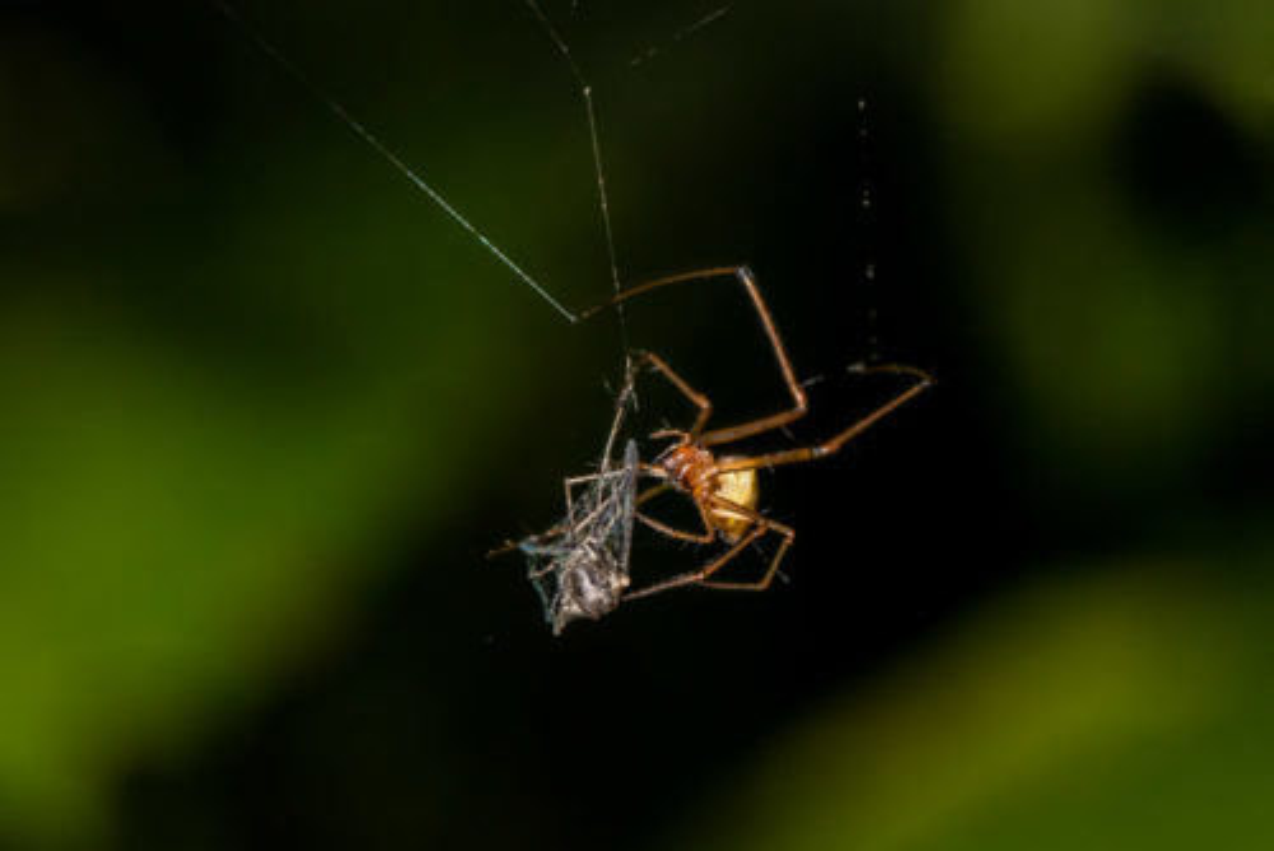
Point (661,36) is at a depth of 2.4 inches.
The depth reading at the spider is 2.4 inches.
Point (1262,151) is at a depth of 2.2 inches.
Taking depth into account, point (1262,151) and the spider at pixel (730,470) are 0.8 inches apart.
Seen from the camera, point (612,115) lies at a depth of 2.4 inches.
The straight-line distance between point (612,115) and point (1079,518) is 0.8 inches.
